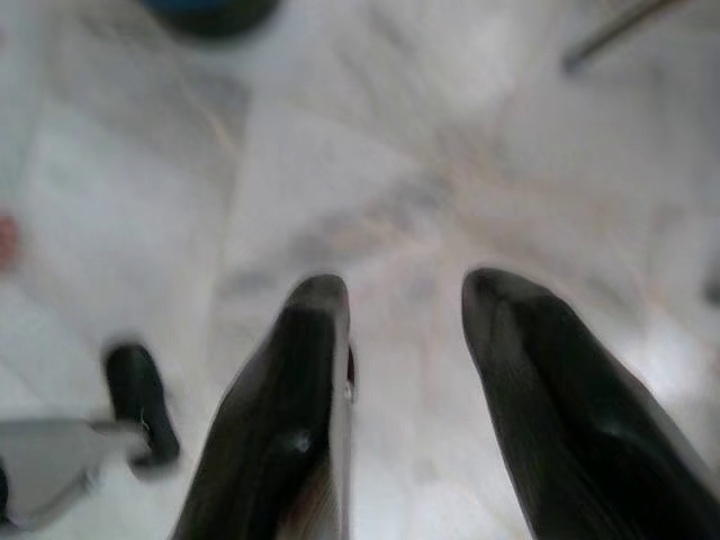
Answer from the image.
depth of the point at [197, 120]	712 millimetres.
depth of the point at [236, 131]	701 millimetres.
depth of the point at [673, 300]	666 millimetres.
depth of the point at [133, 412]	605 millimetres.
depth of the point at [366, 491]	623 millimetres.
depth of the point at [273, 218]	676 millimetres.
